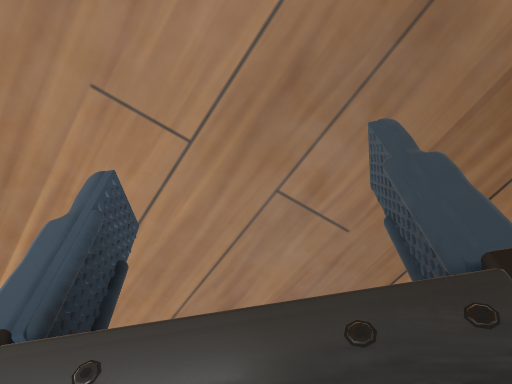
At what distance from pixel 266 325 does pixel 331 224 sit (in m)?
0.56

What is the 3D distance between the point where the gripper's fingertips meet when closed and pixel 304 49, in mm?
362

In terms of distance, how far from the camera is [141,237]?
0.61 metres

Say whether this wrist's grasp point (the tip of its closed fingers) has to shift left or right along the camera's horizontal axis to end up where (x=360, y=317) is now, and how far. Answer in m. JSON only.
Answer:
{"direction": "right", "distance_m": 0.020}

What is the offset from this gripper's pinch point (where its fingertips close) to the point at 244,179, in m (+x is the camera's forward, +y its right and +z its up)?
(0.410, -0.012, 0.012)

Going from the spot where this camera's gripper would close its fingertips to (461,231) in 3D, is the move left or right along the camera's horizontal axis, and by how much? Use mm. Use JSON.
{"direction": "right", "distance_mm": 50}

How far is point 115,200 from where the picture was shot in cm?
14.5

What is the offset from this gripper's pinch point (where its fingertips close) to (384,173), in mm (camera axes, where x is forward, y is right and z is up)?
(-25, 46, 0)

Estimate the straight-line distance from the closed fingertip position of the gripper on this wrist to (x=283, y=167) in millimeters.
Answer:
404

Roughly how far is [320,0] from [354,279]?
44.3cm

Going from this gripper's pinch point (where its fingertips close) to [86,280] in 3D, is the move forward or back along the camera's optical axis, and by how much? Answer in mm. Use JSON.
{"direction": "back", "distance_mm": 39}

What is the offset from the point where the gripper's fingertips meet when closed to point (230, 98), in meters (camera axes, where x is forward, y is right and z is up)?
(0.346, -0.028, 0.113)

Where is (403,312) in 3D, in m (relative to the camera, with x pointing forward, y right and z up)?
(0.061, 0.023, -0.019)

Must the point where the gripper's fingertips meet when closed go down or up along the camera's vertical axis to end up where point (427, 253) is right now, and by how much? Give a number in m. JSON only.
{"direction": "down", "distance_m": 0.022}

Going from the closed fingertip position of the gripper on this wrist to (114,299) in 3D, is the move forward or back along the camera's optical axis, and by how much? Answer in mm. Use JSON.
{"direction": "back", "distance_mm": 28}

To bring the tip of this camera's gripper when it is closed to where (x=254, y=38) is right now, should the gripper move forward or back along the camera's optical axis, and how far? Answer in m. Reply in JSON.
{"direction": "forward", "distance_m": 0.308}

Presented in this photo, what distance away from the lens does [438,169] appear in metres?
0.11

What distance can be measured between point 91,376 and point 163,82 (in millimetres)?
463

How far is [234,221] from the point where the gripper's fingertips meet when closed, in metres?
0.45

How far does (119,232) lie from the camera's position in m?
0.14
